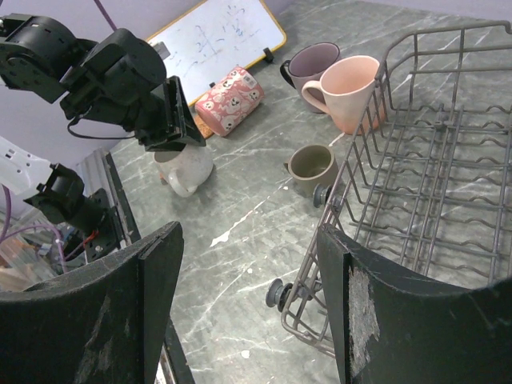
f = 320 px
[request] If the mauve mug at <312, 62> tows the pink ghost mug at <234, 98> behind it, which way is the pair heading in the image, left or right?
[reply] Right.
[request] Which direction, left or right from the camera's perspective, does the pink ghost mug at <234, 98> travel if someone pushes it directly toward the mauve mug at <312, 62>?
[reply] Right.
